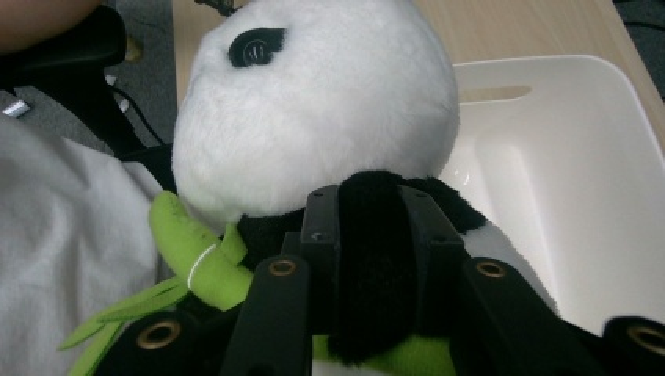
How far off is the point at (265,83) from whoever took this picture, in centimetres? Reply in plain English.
Seen from the camera, the point at (265,83) lies at a depth of 14 centimetres.
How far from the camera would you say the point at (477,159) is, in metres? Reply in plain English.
Seen from the camera, the point at (477,159) lies at a depth of 0.41 metres.
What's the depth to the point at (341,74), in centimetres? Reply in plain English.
In camera coordinates, the point at (341,74) has a depth of 14 centimetres.
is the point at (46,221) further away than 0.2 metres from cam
yes
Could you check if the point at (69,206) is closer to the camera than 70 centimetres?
yes
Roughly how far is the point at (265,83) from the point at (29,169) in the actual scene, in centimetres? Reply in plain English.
From the point at (265,83) to the point at (29,169) it is 43 centimetres.
